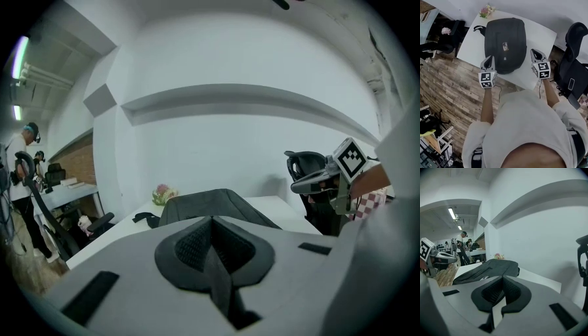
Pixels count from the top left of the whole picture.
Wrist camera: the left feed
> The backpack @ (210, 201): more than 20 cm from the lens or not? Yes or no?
Yes
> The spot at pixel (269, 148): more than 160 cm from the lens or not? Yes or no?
No
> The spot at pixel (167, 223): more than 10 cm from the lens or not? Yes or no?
Yes
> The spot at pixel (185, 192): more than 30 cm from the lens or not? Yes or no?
Yes
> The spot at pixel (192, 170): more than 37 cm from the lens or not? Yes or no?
Yes
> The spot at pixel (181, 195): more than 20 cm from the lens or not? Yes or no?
Yes
